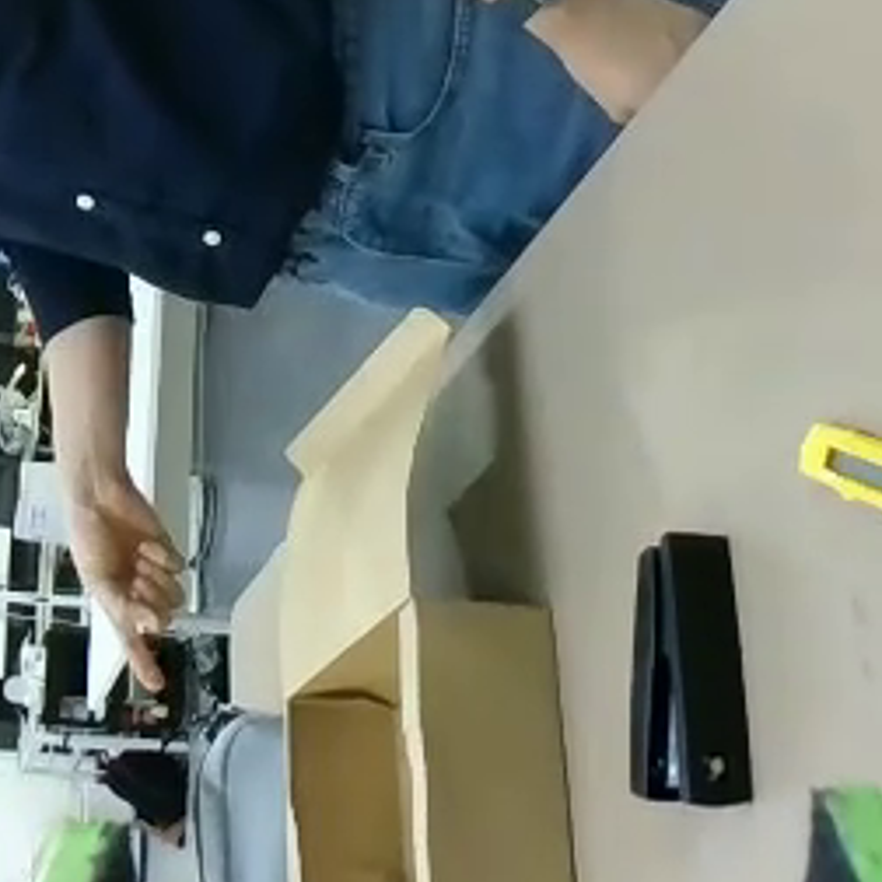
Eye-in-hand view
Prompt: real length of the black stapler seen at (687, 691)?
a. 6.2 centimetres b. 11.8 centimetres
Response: b

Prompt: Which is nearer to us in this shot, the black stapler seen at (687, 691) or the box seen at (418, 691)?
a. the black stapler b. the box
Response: a

